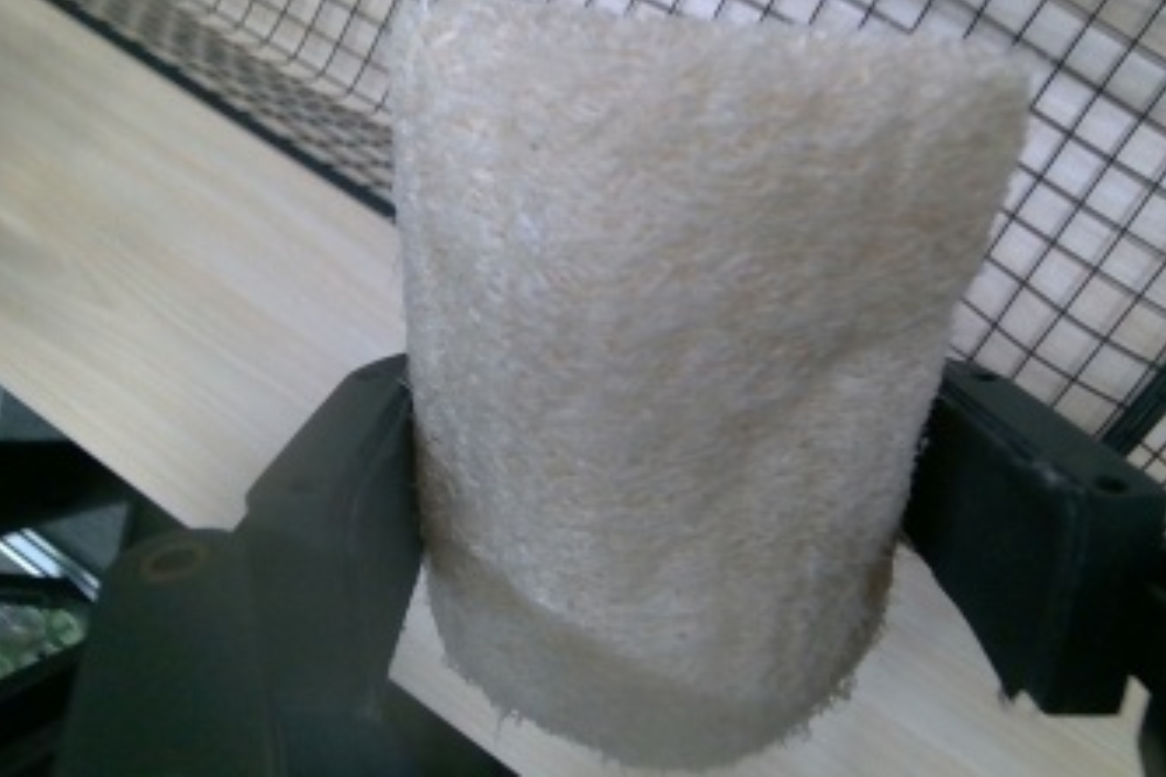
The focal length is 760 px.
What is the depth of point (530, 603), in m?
0.076
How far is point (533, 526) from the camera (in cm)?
7.1
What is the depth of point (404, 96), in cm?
6.1
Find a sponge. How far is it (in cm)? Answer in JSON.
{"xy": [681, 341], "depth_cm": 5.9}
